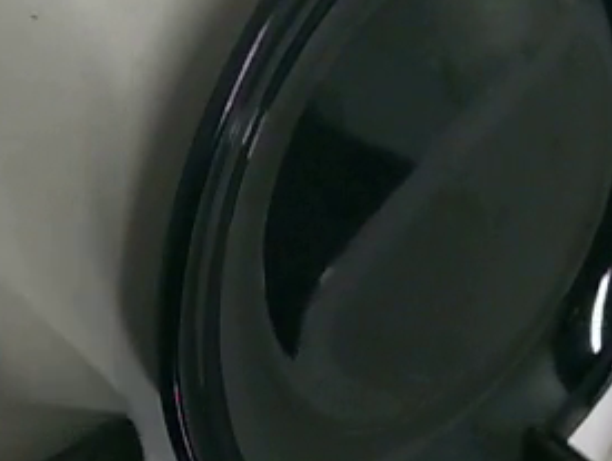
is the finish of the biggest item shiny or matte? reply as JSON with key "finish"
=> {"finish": "shiny"}
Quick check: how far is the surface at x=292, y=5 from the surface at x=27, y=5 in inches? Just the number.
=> 1.3
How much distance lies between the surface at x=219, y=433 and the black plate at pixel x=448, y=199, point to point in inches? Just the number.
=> 2.4
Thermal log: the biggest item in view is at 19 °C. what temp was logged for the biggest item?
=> 19 °C
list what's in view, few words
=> dark plate, plain background surface
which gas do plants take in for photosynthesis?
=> carbon dioxide
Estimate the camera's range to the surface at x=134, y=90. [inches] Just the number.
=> 5.0
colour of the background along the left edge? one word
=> grey
